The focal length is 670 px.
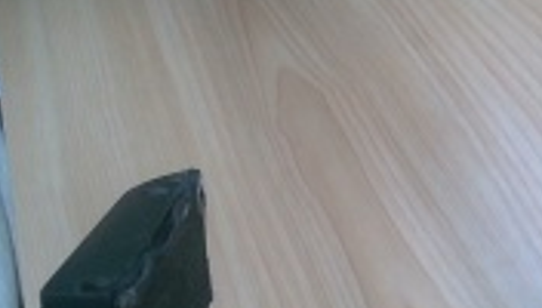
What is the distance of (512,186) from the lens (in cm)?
23.1

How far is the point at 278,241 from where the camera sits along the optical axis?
0.245 metres

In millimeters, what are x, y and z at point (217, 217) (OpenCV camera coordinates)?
(-20, 24, 259)

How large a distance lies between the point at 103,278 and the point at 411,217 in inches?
6.96

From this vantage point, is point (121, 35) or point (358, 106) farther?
point (121, 35)

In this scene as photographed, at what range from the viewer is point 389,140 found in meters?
0.258

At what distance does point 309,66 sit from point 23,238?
13.7 centimetres

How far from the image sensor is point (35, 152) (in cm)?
30.6

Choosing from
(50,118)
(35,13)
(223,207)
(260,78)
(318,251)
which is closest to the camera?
(318,251)

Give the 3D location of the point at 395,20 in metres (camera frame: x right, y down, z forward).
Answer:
(0.056, -0.060, 0.296)

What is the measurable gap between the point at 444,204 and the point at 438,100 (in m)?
0.049

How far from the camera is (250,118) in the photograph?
0.284 m

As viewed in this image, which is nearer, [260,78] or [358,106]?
[358,106]

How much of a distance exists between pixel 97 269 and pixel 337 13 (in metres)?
0.252

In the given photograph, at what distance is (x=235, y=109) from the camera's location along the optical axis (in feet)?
0.950

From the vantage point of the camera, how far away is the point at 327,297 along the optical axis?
0.226 meters

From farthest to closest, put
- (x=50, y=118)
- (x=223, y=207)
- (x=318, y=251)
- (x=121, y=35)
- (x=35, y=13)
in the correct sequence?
(x=35, y=13) > (x=121, y=35) > (x=50, y=118) > (x=223, y=207) > (x=318, y=251)

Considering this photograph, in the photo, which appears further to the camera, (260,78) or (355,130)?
(260,78)

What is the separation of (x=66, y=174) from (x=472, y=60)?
17.7 centimetres

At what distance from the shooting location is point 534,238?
21.7cm

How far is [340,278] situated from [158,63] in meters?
0.146

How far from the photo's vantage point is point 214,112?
29.2 centimetres

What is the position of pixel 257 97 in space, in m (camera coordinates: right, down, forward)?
(-0.005, -0.024, 0.290)
